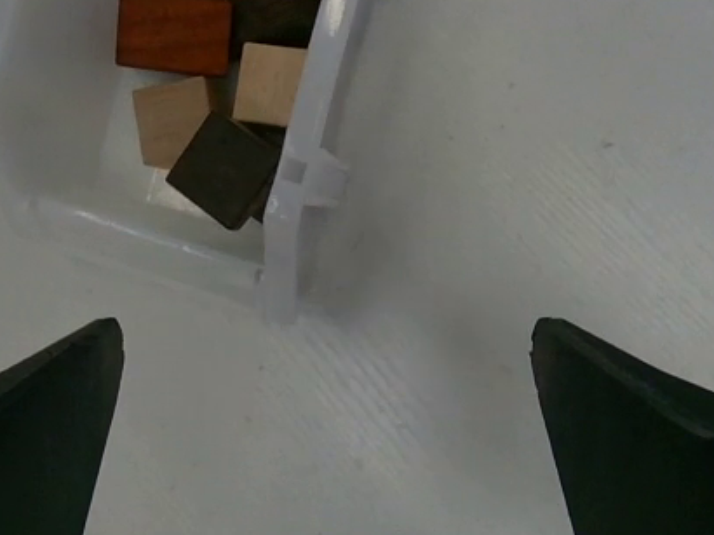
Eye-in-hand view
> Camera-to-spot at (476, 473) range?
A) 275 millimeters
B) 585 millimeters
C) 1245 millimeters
A
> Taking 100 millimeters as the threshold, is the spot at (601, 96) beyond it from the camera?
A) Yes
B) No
A
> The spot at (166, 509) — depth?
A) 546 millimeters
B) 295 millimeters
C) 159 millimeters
B
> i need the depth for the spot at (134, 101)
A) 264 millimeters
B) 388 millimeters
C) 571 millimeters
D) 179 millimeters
A
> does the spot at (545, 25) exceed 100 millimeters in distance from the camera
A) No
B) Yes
B
